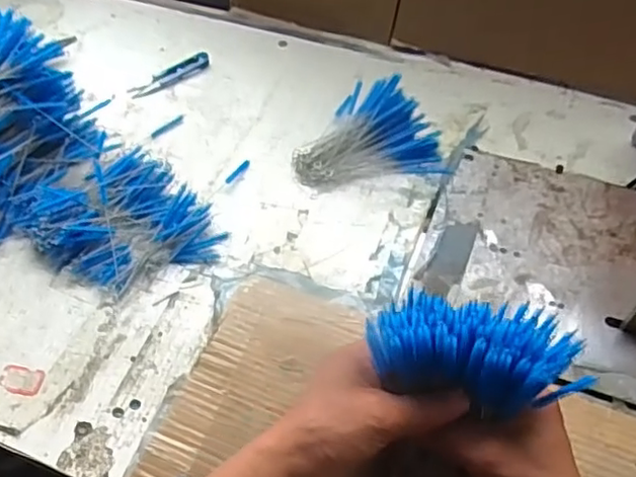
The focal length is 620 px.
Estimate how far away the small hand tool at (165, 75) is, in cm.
71.6
